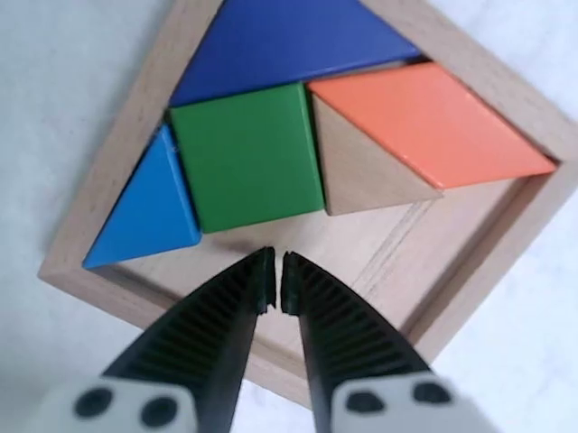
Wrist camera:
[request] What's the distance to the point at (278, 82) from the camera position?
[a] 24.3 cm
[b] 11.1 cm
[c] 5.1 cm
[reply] [b] 11.1 cm
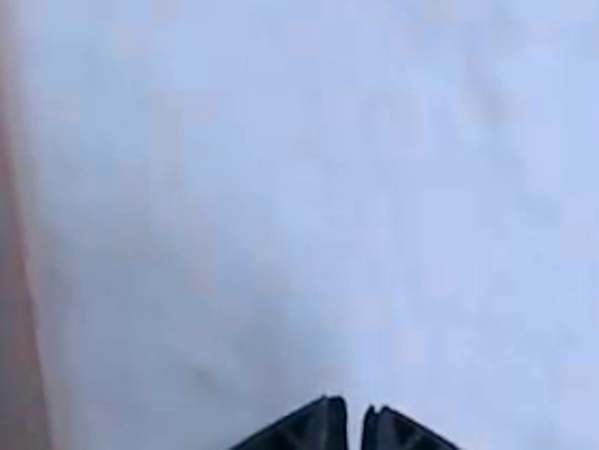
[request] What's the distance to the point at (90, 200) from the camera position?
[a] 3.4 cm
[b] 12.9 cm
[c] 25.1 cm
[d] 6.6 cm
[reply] [b] 12.9 cm
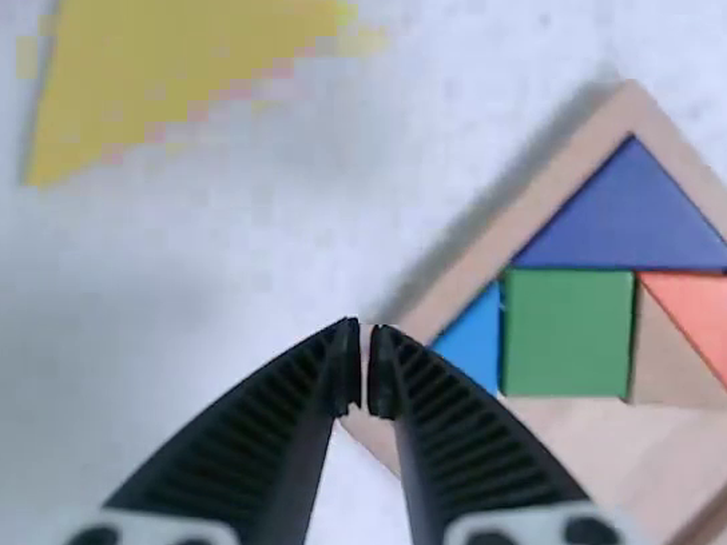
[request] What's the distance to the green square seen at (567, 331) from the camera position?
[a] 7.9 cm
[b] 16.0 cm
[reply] [b] 16.0 cm
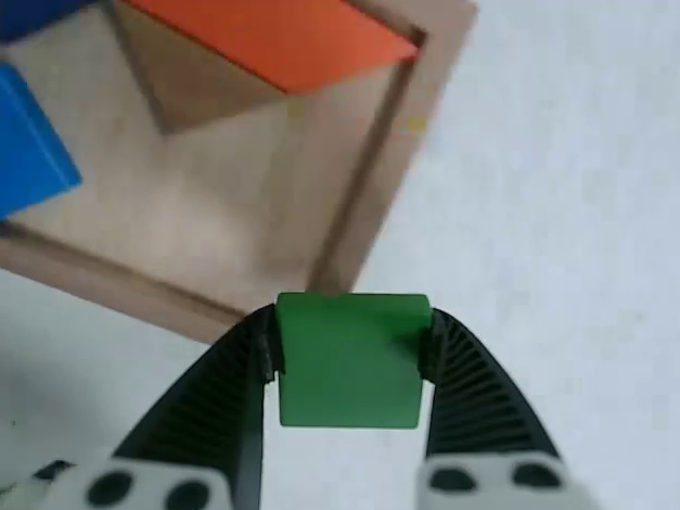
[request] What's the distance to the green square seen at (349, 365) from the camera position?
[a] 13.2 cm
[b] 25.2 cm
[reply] [a] 13.2 cm
